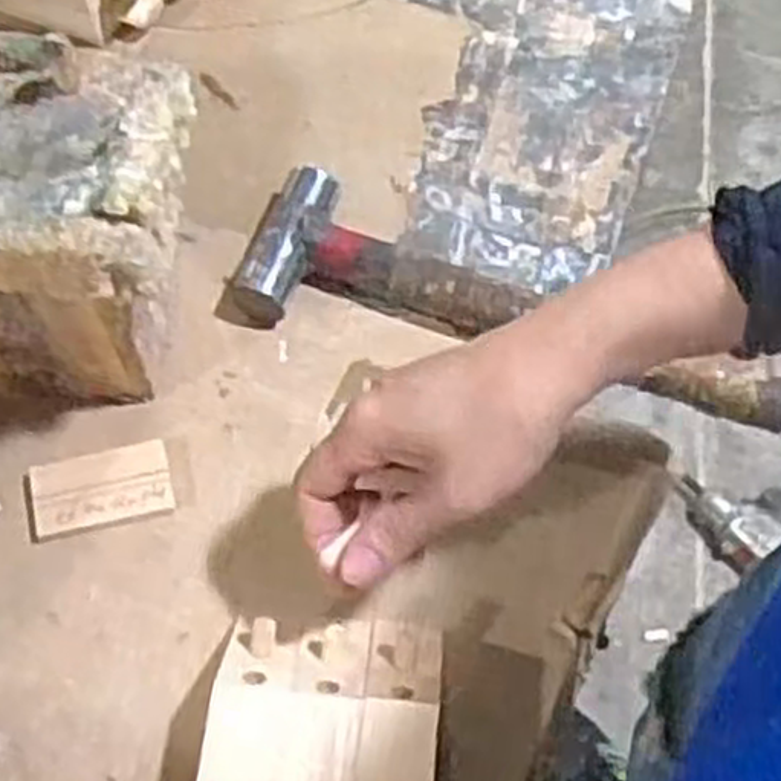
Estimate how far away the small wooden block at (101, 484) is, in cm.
54.3
